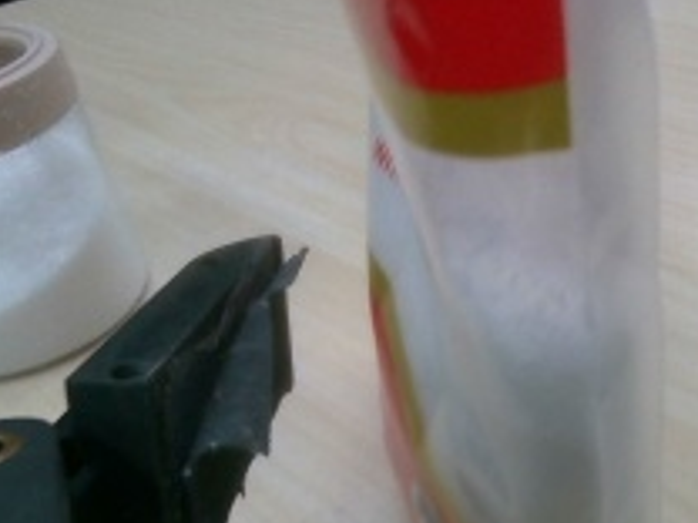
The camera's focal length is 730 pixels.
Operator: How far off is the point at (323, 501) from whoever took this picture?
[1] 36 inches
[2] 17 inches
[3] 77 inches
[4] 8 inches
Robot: 4
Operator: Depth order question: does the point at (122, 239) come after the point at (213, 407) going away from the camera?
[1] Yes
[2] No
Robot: 1
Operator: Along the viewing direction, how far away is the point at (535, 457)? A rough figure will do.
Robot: 4 inches
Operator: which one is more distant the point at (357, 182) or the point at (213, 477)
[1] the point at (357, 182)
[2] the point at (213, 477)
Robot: 1
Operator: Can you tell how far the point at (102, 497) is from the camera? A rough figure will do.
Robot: 3 inches
